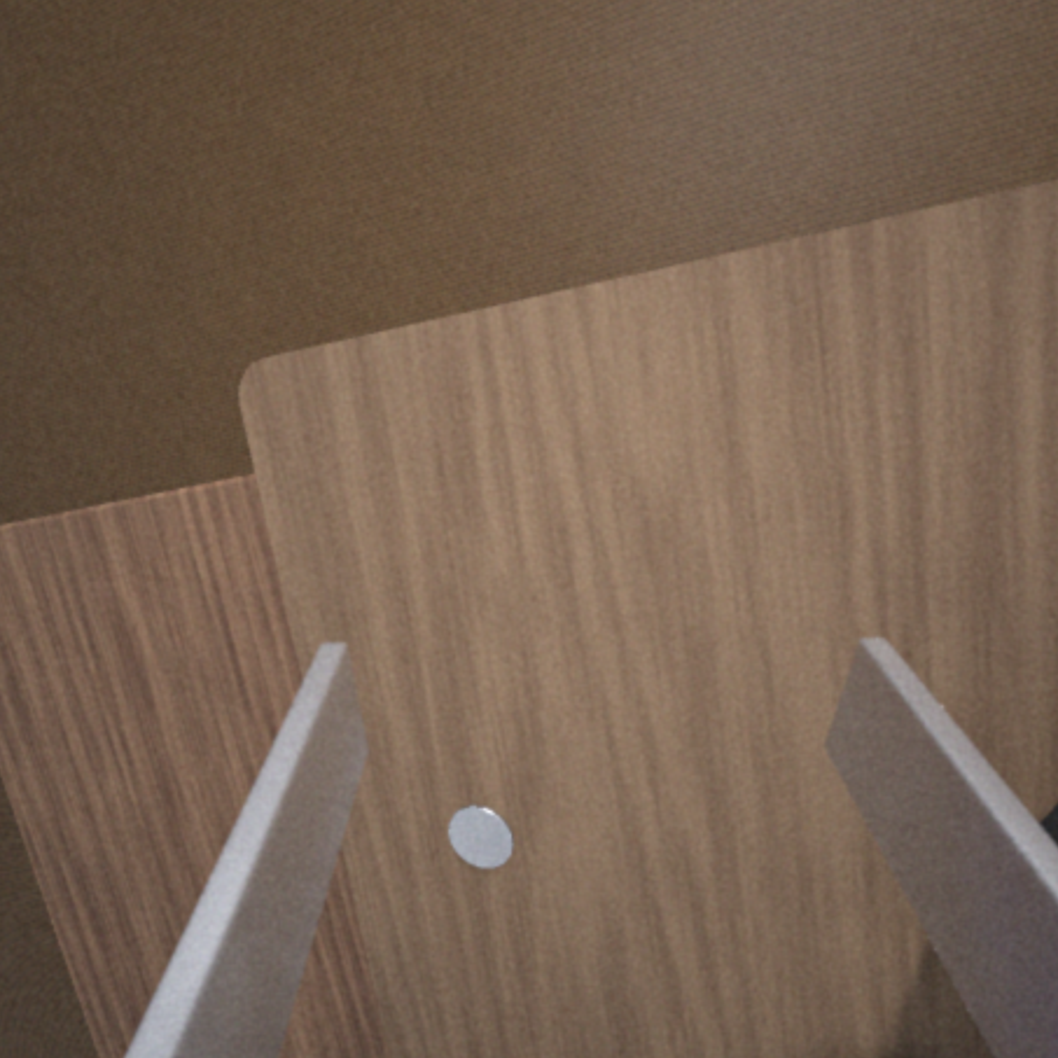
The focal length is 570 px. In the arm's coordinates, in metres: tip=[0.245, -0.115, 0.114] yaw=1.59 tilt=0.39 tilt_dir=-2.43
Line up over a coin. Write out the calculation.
Coin: at (482, 837)
Spot straight below the gripper: (643, 537)
Error right in the image ≈ -0.057 m
Error up in the image ≈ -0.120 m
Image right, in the arm's axes = (cos(yaw), sin(yaw)) = (cos(1.59), sin(1.59)) = (-0.019, 1.000)
Image up, in the arm's axes = (-sin(yaw), cos(yaw)) = (-1.000, -0.019)
Move = error right * image right + error up * image up = -0.057 * (-0.019, 1.000) + (-0.120) * (-1.000, -0.019) = (0.121, -0.055) m
Target = tip + move = (0.245, -0.115) + (0.121, -0.055) = (0.366, -0.170) m
Distance to move = sqrt(0.121^2 + (-0.055)^2) = 0.133 m
Lined up before moving (within 0.02 m)? 0.133 >= 0.02, so no
